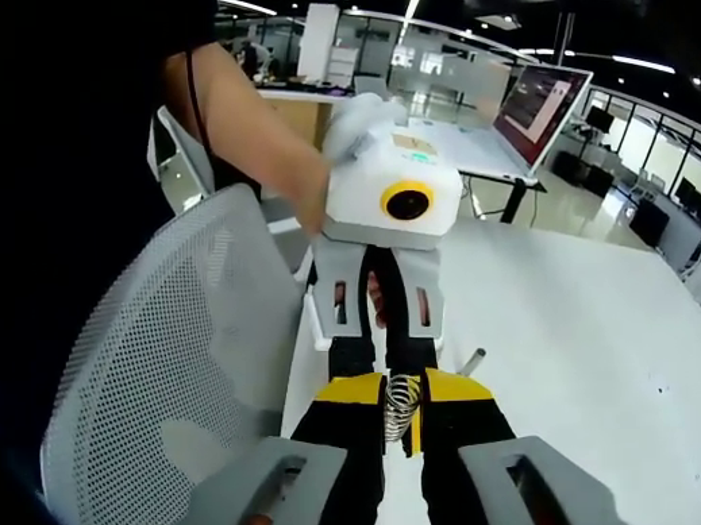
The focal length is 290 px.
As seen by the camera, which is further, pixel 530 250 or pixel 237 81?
pixel 530 250

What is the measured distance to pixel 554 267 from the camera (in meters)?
0.487

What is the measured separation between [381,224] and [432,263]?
4.9 cm

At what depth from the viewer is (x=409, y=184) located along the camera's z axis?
134 millimetres

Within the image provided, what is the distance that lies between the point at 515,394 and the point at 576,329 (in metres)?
0.198

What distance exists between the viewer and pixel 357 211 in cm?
15.2

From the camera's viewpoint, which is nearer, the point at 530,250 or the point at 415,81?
the point at 530,250

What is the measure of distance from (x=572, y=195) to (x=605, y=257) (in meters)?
4.046

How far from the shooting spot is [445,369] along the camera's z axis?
12.14 inches

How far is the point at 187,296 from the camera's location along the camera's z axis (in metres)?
0.211

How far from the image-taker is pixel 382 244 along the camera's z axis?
17.4 centimetres

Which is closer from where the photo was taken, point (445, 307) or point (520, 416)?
point (520, 416)

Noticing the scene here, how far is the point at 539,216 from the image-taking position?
254.7cm

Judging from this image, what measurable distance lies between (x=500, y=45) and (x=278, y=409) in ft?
20.502

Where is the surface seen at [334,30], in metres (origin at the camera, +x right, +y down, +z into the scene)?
(-0.486, -4.168, 3.936)

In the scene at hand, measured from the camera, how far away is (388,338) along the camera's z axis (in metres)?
0.172

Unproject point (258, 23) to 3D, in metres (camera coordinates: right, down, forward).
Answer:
(-2.014, -4.486, 3.866)

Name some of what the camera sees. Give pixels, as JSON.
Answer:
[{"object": "spring", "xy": [403, 402]}]
